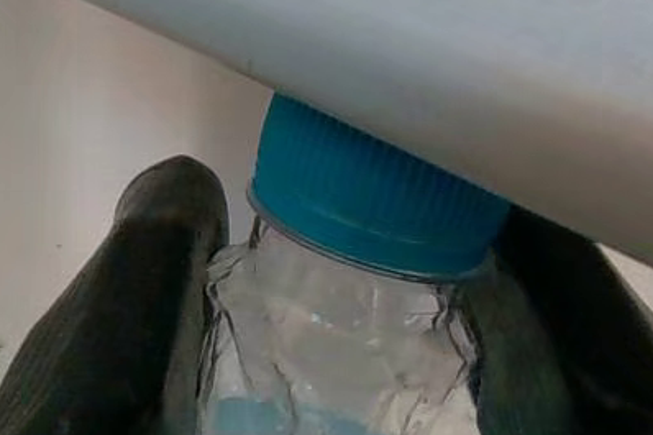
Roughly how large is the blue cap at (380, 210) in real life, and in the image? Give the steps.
Physical size ≈ 2.8 cm
Opposite edges: (258, 153), (484, 259)
Size in the image = √((484 - 258)² + (259 - 153)²) = 250 px
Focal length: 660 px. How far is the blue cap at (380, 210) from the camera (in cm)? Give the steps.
Depth = focal length · physical size / size in the image = 660 · 2.8 / 250 = 7.4 cm
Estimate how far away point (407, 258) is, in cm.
7.2
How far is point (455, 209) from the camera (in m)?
0.075
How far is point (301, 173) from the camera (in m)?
0.071
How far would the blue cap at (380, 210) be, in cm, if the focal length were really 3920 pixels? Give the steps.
Depth = focal length · physical size / size in the image = 3920 · 2.8 / 250 = 43.9 cm
